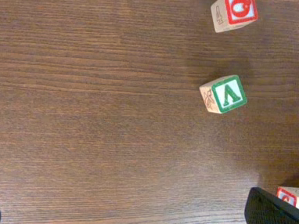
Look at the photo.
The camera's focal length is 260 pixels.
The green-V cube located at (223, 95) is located 7 inches from the end effector's fingertips.
